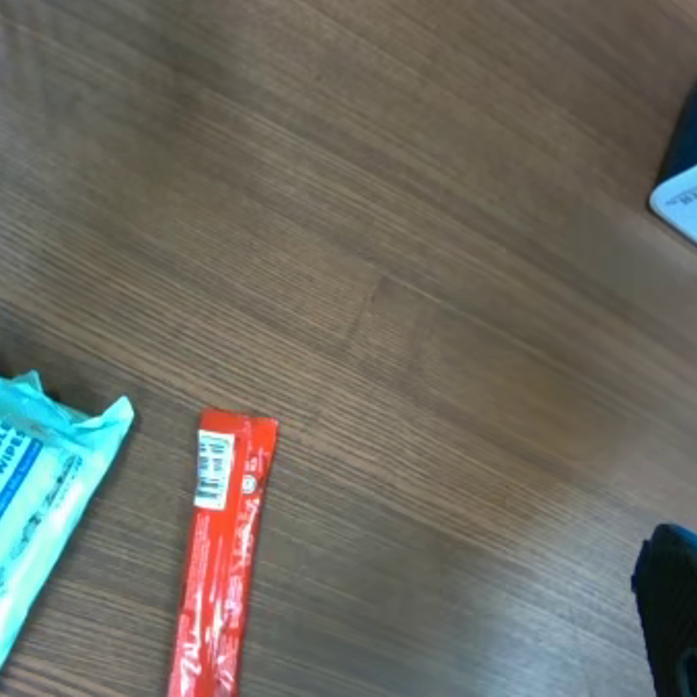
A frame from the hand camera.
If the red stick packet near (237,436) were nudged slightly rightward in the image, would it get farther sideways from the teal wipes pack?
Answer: yes
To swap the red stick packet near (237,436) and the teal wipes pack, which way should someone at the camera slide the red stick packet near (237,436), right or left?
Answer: left
